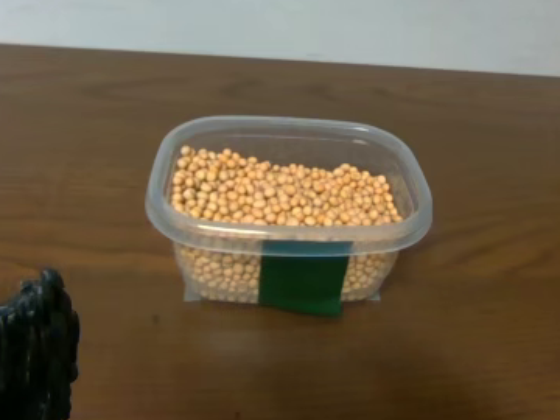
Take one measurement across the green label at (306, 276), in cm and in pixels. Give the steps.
Real size ≈ 4.5 cm
Edge pixels: (262, 272), (343, 280)
Apparent size = √((343 − 262)² + (280 − 272)²) = 81 px
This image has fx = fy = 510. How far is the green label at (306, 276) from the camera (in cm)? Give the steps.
Distance from the camera = focal length × real size ÷ apparent size = 510 × 4.5 ÷ 81 = 28.3 cm
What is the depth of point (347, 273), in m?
0.281
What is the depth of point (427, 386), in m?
0.268
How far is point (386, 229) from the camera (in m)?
0.269
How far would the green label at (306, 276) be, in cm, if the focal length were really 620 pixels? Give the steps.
Distance from the camera = focal length × real size ÷ apparent size = 620 × 4.5 ÷ 81 = 34.4 cm
